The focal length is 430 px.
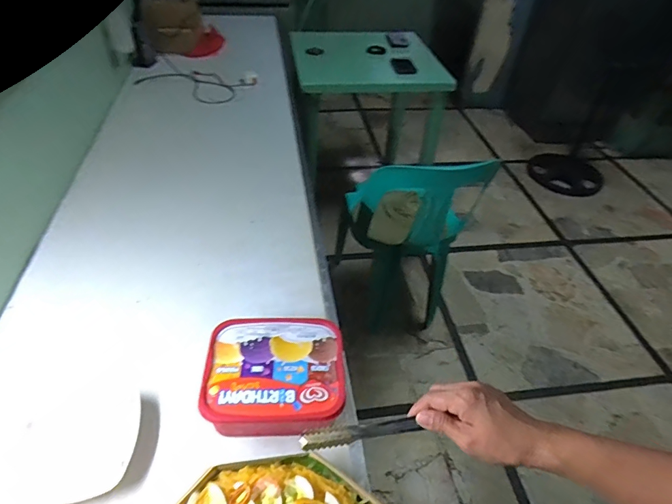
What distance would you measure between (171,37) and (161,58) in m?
0.14

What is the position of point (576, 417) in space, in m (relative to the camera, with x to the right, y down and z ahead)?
(0.769, 0.531, 1.367)

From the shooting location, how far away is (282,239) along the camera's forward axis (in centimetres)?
92.1

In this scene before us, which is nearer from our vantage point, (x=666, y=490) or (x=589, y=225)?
(x=666, y=490)

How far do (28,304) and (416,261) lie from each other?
1.40 m

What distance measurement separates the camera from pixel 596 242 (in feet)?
6.52

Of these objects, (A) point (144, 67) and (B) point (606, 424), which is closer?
(B) point (606, 424)

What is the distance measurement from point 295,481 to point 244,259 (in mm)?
463

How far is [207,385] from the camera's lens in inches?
22.91

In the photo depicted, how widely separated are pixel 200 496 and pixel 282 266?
17.84 inches

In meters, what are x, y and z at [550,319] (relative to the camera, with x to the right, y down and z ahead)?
(0.823, 0.258, 1.640)

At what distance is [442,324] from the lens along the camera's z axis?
164.4 centimetres

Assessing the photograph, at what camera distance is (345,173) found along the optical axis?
95.37 inches

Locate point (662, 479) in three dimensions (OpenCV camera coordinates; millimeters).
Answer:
(262, 183, 343)

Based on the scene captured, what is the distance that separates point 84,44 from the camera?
121.5 cm

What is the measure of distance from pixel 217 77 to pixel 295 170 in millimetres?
701

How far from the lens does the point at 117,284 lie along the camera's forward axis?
2.560ft

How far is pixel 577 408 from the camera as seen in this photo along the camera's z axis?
139.2cm

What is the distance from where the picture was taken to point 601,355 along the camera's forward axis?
5.058 feet

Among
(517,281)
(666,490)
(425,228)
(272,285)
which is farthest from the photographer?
(517,281)

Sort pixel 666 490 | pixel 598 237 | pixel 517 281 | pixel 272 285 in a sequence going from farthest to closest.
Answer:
pixel 598 237 > pixel 517 281 > pixel 272 285 > pixel 666 490

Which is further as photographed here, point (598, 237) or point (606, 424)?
point (598, 237)

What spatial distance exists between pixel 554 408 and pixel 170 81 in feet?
5.58
